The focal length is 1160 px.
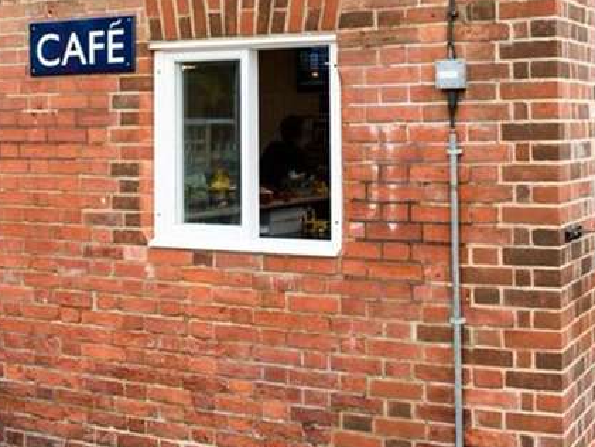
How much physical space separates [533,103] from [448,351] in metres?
1.09

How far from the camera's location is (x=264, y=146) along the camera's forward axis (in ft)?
18.2

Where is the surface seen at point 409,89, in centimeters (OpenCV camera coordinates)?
(47, -57, 505)

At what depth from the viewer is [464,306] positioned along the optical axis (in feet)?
16.4

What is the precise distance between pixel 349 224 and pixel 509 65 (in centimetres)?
96

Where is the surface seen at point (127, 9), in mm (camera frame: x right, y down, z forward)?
(-835, -1054, 5659)

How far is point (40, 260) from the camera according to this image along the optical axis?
5926mm

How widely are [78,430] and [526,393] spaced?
7.55 feet

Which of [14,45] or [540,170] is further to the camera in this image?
[14,45]

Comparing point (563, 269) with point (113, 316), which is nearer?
point (563, 269)

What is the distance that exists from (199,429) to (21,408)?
1.09 metres

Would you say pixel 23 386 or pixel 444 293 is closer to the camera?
pixel 444 293

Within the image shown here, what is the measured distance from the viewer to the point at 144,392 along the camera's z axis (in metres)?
5.69

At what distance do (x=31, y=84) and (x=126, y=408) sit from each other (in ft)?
5.68

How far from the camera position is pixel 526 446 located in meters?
4.90

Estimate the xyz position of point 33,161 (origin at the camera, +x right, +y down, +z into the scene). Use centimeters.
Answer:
(-137, -32, 593)

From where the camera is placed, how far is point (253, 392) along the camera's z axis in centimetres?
543

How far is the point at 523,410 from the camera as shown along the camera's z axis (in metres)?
4.89

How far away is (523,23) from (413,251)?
105cm

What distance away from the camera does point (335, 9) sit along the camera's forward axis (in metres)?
5.17

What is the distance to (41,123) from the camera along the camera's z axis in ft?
19.3
